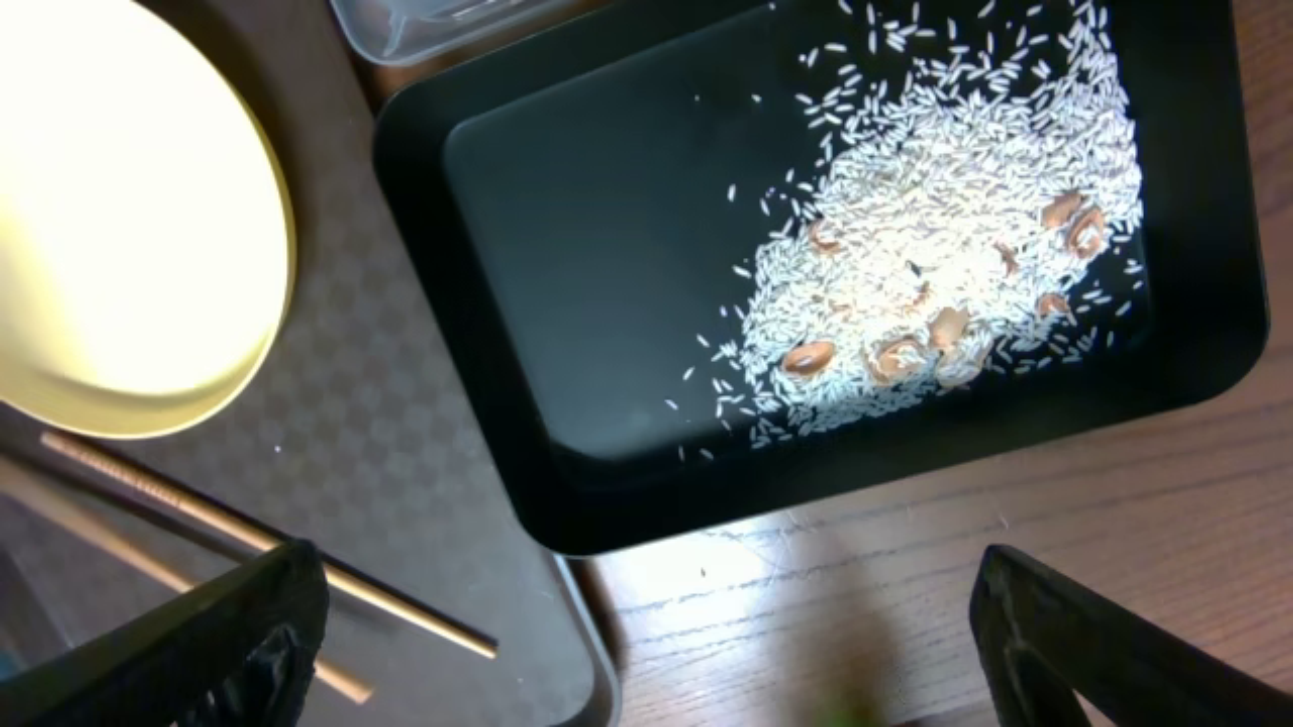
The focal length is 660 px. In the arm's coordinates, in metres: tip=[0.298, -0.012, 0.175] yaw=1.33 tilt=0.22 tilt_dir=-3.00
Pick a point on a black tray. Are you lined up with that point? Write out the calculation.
Black tray: pixel (568, 148)
Spot straight below the gripper: (680, 345)
Error right in the image ≈ -0.045 m
Error up in the image ≈ 0.079 m
Image right, in the arm's axes = (cos(yaw), sin(yaw)) = (cos(1.33), sin(1.33)) = (0.238, 0.971)
Image up, in the arm's axes = (-sin(yaw), cos(yaw)) = (-0.971, 0.238)
Move = error right × image right + error up × image up = -0.045 × (0.238, 0.971) + 0.079 × (-0.971, 0.238) = (-0.087, -0.025) m
Target = tip + move = (0.298, -0.012) + (-0.087, -0.025) = (0.211, -0.037) m
Distance to move = √((-0.087)² + (-0.025)²) = 0.091 m
Lined up (within 0.02 m)? 0.091 ≥ 0.02, so no
